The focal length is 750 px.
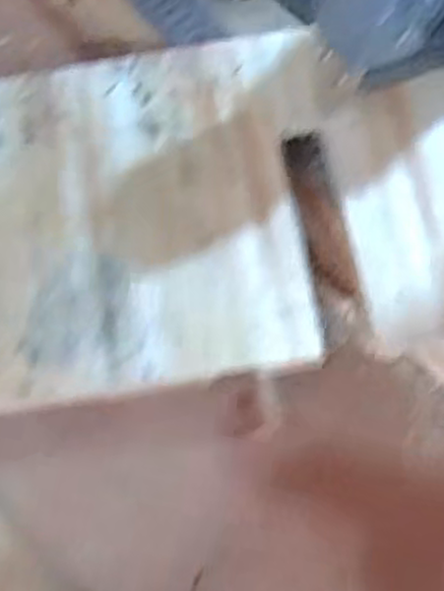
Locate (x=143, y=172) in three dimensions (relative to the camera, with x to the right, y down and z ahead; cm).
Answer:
(-4.4, -6.9, 41.5)

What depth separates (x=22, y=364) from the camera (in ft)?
1.275

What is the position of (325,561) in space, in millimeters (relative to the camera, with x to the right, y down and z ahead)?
(54, 138, 414)

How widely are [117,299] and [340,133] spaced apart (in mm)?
154

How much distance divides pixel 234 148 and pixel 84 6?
20.6 centimetres

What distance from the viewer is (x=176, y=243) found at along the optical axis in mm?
399

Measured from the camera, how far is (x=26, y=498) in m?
0.414

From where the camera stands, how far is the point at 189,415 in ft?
1.399

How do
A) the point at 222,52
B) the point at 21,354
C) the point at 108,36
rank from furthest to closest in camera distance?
the point at 108,36
the point at 222,52
the point at 21,354

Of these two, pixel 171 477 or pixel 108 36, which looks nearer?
pixel 171 477

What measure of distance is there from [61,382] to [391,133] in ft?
0.732

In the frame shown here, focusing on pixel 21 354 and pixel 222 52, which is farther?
pixel 222 52

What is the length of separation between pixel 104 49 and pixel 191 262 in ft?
0.715

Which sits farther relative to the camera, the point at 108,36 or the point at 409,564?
the point at 108,36

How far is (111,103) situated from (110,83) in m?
0.014

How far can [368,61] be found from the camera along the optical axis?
35.0cm

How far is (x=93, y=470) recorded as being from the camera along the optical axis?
0.419 meters

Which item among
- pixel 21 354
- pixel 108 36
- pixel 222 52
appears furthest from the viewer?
pixel 108 36

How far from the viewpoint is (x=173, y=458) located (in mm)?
423

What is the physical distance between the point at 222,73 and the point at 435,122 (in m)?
0.123

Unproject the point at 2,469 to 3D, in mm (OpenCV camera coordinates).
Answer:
(-121, 95, 418)

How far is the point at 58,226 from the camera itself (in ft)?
1.348

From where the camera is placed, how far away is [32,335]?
1.290ft
